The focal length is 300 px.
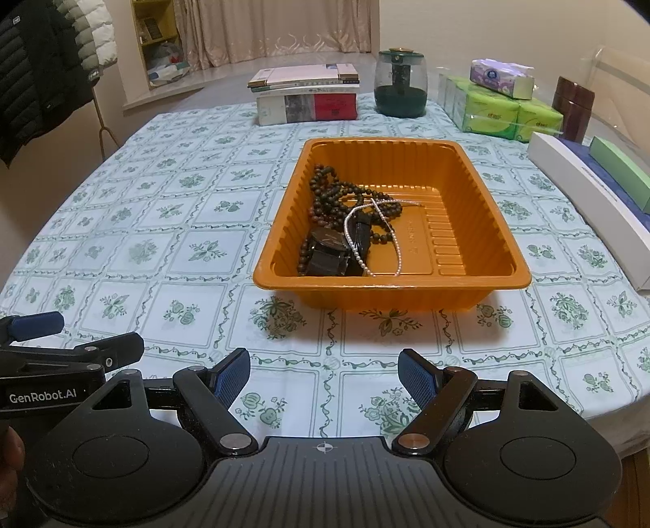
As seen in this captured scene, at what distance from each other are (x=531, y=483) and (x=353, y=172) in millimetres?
395

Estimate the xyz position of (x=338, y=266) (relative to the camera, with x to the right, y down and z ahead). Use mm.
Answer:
(11, -11, 240)

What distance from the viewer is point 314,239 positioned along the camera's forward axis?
252mm

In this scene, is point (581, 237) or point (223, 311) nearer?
point (223, 311)

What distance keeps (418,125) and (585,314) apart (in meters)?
0.460

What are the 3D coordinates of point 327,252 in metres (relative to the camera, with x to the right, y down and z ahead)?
(0.002, -0.023, 0.244)

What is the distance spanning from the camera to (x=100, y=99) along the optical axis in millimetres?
1106

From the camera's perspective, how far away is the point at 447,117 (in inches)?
23.43

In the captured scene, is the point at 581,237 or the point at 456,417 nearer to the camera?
the point at 456,417

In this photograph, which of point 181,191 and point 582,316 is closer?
point 582,316

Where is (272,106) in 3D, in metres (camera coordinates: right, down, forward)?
(-0.112, -0.377, 0.572)

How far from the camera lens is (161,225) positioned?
1.209 feet

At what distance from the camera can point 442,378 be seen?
9.3 centimetres

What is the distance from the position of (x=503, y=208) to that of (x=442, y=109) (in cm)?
45.7

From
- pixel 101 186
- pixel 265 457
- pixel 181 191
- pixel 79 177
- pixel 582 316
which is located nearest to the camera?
pixel 265 457

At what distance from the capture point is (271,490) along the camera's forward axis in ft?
0.140

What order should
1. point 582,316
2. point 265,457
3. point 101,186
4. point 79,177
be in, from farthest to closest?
1. point 79,177
2. point 101,186
3. point 582,316
4. point 265,457

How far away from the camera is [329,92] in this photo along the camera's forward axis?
1.776ft

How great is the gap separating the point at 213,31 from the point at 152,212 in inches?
80.41

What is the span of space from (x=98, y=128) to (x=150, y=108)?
1.092 feet

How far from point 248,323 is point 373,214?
17.8 cm

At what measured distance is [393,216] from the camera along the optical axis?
0.344 m

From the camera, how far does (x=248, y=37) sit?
5.105ft
